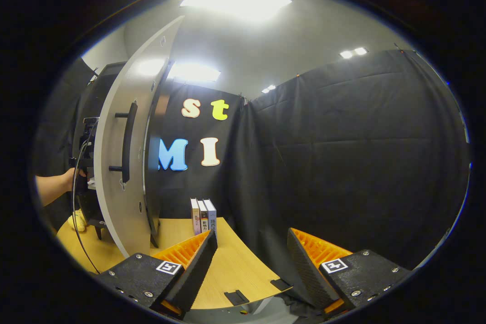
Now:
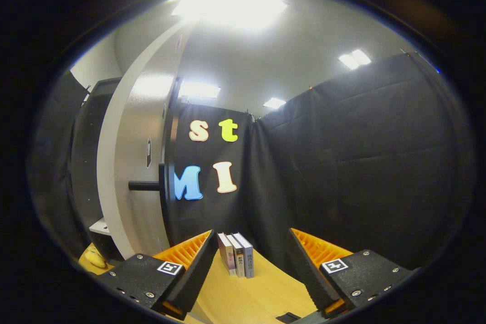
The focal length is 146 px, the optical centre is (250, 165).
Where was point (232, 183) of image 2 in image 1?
[215, 157]
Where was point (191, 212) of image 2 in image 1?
[175, 182]
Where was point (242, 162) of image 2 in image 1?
[228, 139]
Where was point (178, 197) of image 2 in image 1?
[164, 167]
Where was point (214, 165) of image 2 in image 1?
[201, 140]
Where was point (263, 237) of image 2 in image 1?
[240, 213]
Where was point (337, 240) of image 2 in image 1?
[309, 221]
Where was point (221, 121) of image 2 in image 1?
[213, 101]
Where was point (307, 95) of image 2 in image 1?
[293, 81]
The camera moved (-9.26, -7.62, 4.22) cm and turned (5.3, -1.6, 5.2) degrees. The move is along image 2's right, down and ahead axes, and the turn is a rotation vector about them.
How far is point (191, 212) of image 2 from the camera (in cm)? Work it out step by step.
Match in image 1: (175, 182)
Lens distortion: too large to triangulate
Estimated depth: about 83.2 cm
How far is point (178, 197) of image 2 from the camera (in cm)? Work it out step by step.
Match in image 1: (164, 167)
Lens distortion: too large to triangulate
Estimated depth: about 82.1 cm
